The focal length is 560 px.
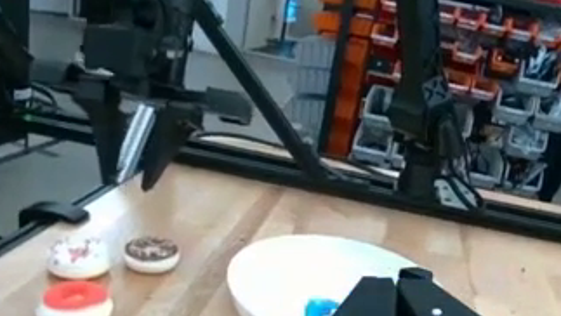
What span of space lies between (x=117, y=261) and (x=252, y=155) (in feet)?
1.076

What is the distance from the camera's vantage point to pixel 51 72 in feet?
1.584

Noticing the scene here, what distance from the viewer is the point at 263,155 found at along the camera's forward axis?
80.4 cm

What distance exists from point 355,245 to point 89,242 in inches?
9.74

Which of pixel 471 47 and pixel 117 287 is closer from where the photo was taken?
pixel 117 287

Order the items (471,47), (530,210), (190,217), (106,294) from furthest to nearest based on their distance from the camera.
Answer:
(471,47)
(530,210)
(190,217)
(106,294)

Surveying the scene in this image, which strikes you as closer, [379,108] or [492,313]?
[492,313]

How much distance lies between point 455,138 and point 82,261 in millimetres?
472

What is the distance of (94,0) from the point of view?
0.464 m

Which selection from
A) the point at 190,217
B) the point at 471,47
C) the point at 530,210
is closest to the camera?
the point at 190,217

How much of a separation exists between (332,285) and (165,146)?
19.3cm

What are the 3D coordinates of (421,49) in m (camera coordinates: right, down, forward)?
(0.170, -0.130, 0.668)

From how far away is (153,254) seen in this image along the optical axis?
0.501 metres

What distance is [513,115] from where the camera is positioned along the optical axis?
2.083 m

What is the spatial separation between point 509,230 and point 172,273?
45.2 centimetres

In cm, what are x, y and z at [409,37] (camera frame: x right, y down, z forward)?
(15.6, -14.5, 67.4)

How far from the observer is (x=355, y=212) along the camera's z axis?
70.7cm

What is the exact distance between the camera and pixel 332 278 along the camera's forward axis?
1.708 feet

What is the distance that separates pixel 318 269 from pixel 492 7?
1.887m

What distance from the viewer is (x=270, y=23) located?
4456 mm

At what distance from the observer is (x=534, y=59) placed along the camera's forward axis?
2.079 m

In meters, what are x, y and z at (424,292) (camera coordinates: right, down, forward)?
(0.024, 0.022, 0.089)

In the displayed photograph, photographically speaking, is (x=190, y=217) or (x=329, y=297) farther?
(x=190, y=217)
